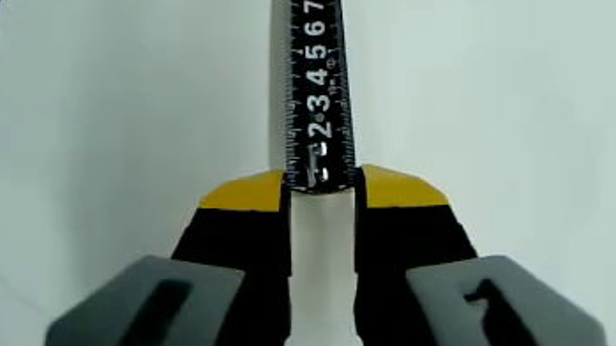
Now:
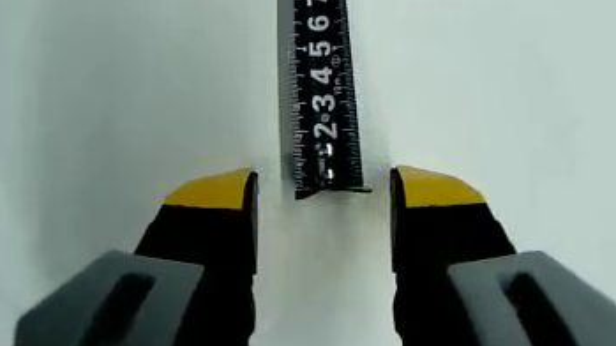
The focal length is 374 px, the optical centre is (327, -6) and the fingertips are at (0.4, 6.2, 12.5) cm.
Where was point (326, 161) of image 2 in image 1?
[319, 159]
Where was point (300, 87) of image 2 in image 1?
[296, 87]
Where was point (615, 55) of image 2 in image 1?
[611, 67]
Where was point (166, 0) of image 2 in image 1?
[179, 25]
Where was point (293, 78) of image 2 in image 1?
[289, 79]
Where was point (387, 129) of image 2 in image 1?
[383, 132]
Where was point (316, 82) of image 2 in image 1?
[312, 82]
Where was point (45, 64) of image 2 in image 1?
[70, 85]
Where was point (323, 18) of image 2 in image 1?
[320, 24]
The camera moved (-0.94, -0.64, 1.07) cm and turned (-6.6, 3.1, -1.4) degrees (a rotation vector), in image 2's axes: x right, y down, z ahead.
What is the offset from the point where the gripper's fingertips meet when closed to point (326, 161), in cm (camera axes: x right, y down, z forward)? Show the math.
Same point in image 1: (319, 159)
Lens distortion: too large to triangulate
Depth ≈ 11.8 cm
Right of the camera ≈ 0.0 cm
Down from the camera ≈ 5.6 cm
Offset = (right, down, depth) − fingertips = (0.0, 5.6, 11.8) − (0.4, 6.2, 12.5) = (-0.4, -0.6, -0.7) cm
Would the fingertips close on that exact spot? yes
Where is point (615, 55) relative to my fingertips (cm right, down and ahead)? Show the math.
Same point in image 1: (611, 67)
Lens distortion: large, but it mostly cancels out here
With the camera's turn undone = (611, 67) rotated by (6.6, -3.1, 1.4) degrees = (575, 27)
Shift in x = 575 − 615 = -40 px
Pixels from centre = 575 − 327 = 248 px
Depth = (focal length × move right − pixels from centre × move ahead) ÷ shift = (374 × (-0.94) − 248 × 1.07) ÷ (-40) = (-351.56 − 265.36) ÷ (-40) = -616.92 ÷ (-40) = 15.4 cm
Right of the camera ≈ 15.3 cm
Down from the camera ≈ 3.2 cm
Offset = (right, down, depth) − fingertips = (15.3, 3.2, 15.4) − (0.4, 6.2, 12.5) = (14.9, -3.0, 2.9) cm
Would the fingertips close on that exact spot? no
